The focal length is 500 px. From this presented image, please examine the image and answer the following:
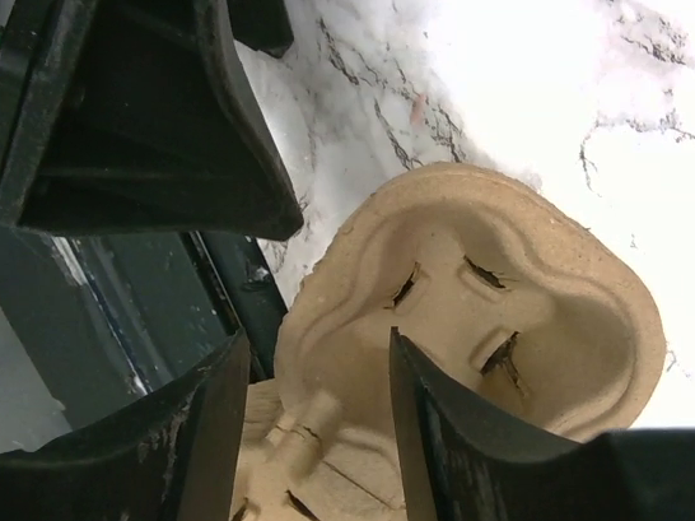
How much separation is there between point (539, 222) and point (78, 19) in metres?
0.114

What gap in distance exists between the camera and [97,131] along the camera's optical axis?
10.6cm

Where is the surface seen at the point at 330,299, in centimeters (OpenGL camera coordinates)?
(-0.5, -1.2, -15.1)

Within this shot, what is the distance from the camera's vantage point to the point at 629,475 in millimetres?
32

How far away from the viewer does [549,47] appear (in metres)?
0.199

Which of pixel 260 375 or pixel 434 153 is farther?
pixel 260 375

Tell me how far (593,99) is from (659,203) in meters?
0.051

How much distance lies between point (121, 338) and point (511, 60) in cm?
23.6

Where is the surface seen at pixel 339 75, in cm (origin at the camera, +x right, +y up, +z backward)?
(-0.4, 7.9, -21.6)

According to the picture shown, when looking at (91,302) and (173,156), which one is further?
(91,302)

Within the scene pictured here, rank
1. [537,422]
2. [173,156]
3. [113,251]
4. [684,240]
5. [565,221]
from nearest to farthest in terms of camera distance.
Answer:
[173,156], [565,221], [537,422], [684,240], [113,251]

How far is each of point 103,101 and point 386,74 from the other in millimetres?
137

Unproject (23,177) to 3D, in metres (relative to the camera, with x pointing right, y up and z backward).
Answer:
(-0.064, 0.016, -0.096)

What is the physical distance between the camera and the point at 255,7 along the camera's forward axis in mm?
188

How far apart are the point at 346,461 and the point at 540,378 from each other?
2.84 inches

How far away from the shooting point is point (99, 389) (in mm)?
281

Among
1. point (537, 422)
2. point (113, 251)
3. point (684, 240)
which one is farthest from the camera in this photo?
point (113, 251)

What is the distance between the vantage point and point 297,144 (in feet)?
0.744

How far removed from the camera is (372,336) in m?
0.183

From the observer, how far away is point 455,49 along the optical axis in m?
0.205

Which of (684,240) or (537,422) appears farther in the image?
(684,240)

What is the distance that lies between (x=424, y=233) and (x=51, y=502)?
0.432ft

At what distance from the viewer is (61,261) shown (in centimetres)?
26.1
